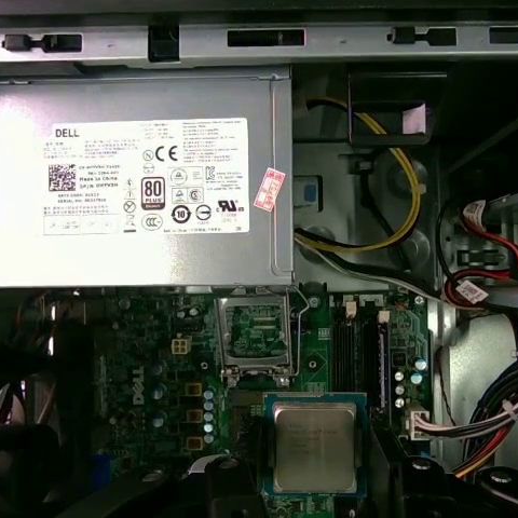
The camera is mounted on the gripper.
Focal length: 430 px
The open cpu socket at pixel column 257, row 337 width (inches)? 1.9 inches
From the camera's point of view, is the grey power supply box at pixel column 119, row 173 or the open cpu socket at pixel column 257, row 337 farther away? the open cpu socket
